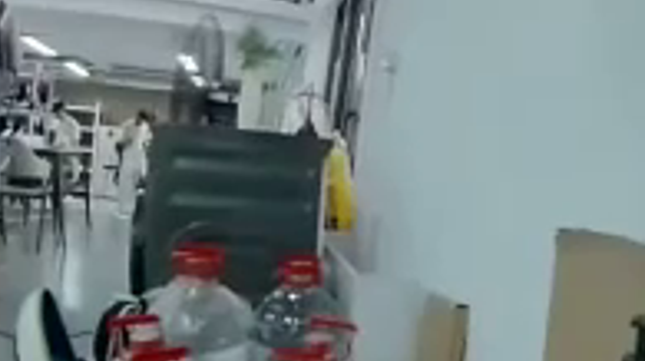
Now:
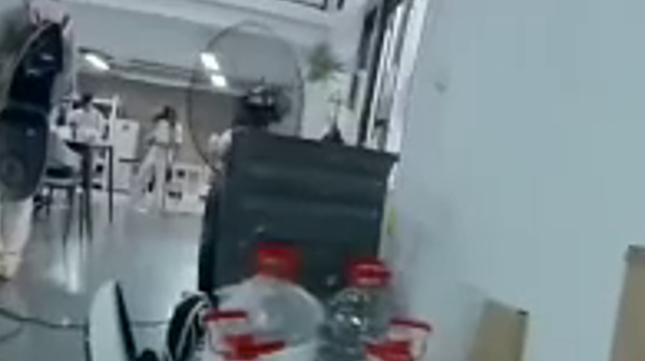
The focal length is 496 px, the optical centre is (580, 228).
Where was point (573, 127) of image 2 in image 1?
[507, 98]
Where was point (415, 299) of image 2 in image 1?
[354, 297]
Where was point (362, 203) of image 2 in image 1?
[296, 196]
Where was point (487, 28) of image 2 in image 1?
[432, 2]
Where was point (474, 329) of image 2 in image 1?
[417, 326]
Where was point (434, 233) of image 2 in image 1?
[389, 225]
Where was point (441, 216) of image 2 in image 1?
[394, 207]
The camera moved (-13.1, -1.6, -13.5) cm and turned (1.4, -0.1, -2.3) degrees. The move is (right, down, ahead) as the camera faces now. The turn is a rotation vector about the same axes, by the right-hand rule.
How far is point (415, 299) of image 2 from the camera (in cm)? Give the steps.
Same point in image 1: (354, 297)
Lens distortion: too large to triangulate
Depth ≈ 135.5 cm
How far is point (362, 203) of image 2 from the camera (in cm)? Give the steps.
Same point in image 1: (296, 196)
Lens distortion: too large to triangulate
Depth ≈ 142.7 cm
